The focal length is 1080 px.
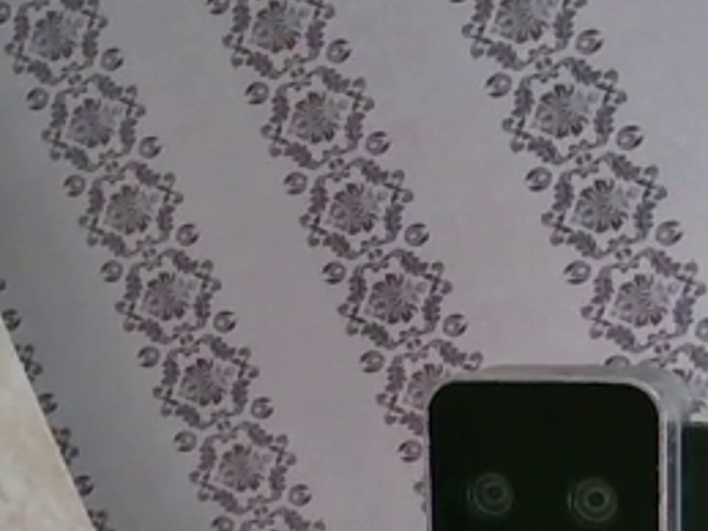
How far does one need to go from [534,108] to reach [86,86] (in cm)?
28.0

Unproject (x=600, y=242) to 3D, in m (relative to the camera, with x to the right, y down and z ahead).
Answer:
(0.144, -0.012, 0.642)

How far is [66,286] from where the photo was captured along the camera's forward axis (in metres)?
0.70

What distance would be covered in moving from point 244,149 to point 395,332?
0.481 feet

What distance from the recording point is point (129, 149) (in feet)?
2.28

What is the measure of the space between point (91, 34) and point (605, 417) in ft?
1.94

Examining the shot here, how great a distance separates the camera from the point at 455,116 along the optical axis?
2.163 feet

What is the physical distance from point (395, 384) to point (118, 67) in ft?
0.87

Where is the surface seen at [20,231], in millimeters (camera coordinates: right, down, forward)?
(-216, -21, 702)

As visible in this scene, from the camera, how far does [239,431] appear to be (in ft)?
2.22

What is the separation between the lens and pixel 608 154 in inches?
25.28

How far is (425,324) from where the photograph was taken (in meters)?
0.66

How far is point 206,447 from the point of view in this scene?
68.1 cm

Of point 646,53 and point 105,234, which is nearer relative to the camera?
point 646,53

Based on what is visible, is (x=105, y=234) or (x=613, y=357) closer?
(x=613, y=357)

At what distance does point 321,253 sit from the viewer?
0.67m

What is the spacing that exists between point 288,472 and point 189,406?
7.6 centimetres

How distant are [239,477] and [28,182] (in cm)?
23.3

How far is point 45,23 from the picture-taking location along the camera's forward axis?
2.319 feet

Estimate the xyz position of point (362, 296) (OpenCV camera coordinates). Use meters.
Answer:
(0.005, 0.020, 0.666)
